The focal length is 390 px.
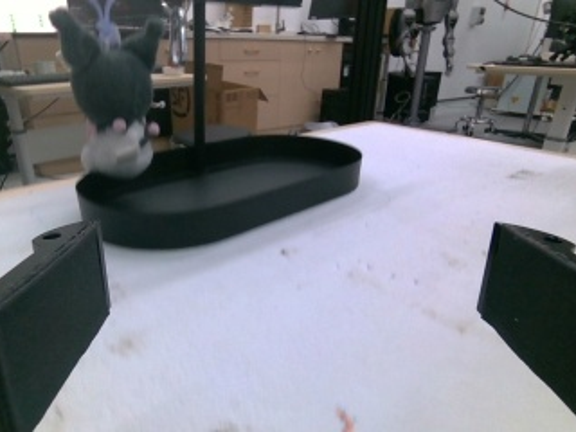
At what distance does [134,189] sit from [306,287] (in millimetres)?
216

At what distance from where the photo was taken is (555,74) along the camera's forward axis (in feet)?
5.507

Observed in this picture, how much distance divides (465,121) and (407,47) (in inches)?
36.83

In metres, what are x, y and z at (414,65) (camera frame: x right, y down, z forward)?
(1.154, -1.379, 3.684)

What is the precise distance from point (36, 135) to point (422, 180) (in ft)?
5.461

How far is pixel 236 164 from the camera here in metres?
0.460

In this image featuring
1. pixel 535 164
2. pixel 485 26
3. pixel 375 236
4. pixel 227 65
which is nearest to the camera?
pixel 375 236

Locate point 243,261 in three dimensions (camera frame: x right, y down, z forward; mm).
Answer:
(-30, 31, 263)

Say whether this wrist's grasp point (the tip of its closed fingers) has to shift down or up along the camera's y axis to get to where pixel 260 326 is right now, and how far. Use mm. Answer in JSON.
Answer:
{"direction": "down", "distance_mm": 51}

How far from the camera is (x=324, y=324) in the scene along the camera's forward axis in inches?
8.24

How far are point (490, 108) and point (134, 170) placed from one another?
16.250ft

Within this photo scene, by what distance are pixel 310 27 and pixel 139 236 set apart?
11.660 feet

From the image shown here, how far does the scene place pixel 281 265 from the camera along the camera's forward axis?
0.262 m

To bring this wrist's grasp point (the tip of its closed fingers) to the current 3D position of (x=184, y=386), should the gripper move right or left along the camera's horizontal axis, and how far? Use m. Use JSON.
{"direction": "left", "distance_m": 0.044}

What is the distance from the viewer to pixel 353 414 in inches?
6.26

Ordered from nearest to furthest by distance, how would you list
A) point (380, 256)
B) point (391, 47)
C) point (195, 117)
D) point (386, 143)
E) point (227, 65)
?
point (380, 256) → point (195, 117) → point (386, 143) → point (227, 65) → point (391, 47)

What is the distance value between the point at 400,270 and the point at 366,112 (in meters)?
1.473

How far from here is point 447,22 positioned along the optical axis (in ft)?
10.338

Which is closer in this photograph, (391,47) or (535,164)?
(535,164)

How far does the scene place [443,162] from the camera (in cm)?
51.3

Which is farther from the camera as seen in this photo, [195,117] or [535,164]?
[535,164]

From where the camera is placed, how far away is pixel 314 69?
3319 mm

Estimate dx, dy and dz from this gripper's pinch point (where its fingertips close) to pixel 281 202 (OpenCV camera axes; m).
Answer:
(-0.005, -0.019, 0.209)

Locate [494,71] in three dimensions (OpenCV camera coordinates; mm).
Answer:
(971, -687, 1932)

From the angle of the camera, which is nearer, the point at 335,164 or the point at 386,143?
the point at 335,164

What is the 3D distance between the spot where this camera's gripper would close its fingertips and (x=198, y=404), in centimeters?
9.0

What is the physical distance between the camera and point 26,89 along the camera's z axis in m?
1.150
